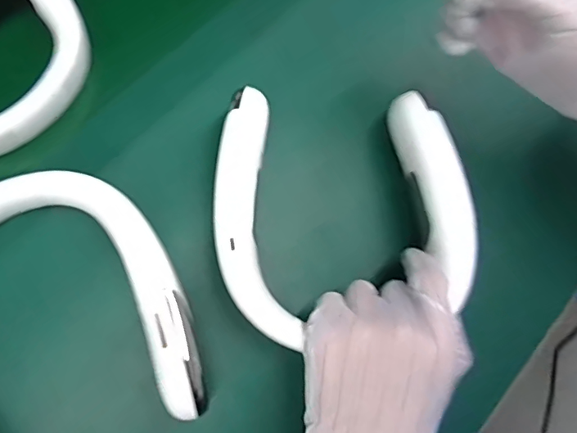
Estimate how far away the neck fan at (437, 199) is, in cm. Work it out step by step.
Edges: (213, 219), (476, 219)
Physical size: about 19.8 cm
Size in pixels = 476 - 213 = 263 px
Focal length: about 480 px
Distance = focal length * physical size / size in pixels = 480 * 19.8 / 263 = 36.1 cm
